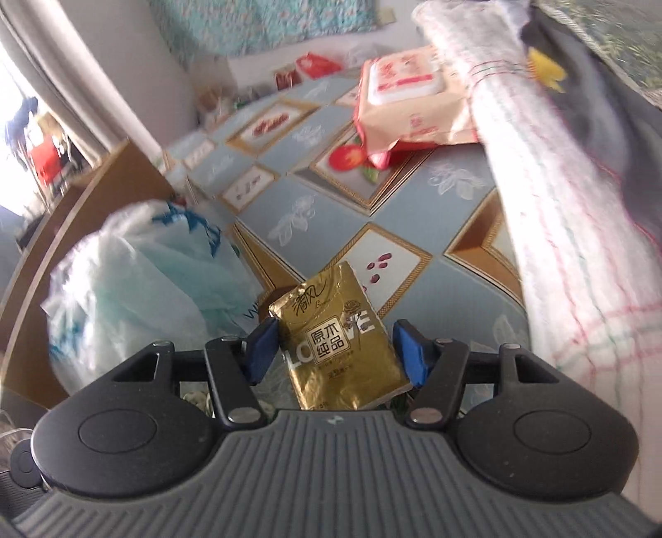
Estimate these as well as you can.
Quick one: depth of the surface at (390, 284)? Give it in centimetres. 22.1 centimetres
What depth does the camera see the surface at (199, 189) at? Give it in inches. 17.2 inches
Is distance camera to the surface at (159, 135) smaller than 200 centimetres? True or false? true
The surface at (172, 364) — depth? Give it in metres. 0.073 metres
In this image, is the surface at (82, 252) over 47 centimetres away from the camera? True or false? false
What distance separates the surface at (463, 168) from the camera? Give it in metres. 0.261 metres
